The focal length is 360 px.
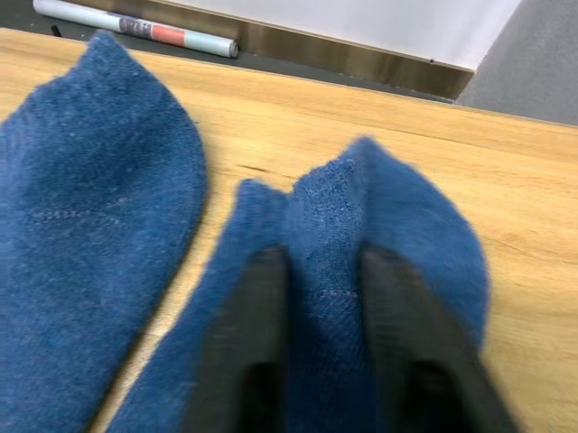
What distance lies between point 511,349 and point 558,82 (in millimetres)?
627

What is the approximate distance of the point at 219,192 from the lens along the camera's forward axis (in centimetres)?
12.7

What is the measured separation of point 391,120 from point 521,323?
0.096 m

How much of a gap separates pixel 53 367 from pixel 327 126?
0.127 metres

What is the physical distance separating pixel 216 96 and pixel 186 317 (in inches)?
4.13

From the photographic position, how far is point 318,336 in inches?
3.45

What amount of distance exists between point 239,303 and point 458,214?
0.274 feet

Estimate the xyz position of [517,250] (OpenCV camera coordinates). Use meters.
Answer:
(0.082, 0.013, 0.126)

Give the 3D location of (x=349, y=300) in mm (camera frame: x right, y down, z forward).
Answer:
(15, 22, 89)

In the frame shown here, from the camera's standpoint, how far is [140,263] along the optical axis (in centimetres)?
10.4

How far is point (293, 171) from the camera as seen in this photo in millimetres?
139

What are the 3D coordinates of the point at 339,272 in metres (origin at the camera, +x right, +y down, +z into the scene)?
(0.013, 0.015, 0.091)

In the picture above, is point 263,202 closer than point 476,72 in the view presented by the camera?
Yes

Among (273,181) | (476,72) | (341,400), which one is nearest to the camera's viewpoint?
(341,400)

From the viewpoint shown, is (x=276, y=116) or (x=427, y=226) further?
(x=276, y=116)

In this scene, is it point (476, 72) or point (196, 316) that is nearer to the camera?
point (196, 316)

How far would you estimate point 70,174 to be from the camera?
105 mm

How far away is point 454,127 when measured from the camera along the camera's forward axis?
16.1 centimetres

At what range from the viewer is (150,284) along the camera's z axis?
0.102 m

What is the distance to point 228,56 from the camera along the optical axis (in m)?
0.919

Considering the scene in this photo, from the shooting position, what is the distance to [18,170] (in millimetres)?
101

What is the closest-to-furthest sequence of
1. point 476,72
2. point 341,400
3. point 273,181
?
1. point 341,400
2. point 273,181
3. point 476,72

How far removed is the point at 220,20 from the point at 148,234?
94.1cm
